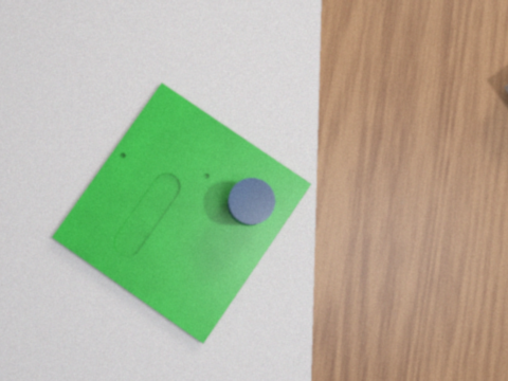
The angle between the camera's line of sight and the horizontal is 84 degrees.
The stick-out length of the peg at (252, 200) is 4.3 cm.
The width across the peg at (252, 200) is 3.5 cm.
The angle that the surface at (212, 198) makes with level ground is 0 degrees.
